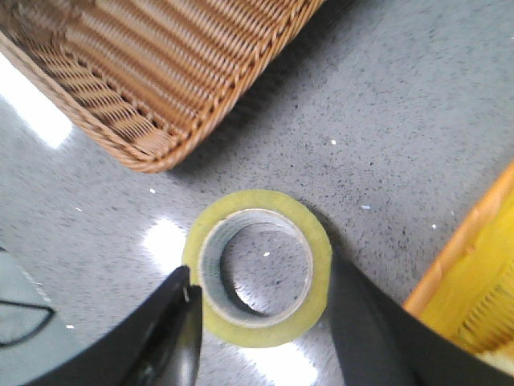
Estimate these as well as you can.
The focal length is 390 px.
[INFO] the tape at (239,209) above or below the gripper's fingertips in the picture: above
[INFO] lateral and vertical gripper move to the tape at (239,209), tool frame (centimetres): left: 1.5, down: 4.8
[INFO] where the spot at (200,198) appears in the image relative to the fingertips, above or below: above
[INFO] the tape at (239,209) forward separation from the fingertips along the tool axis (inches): 6.5
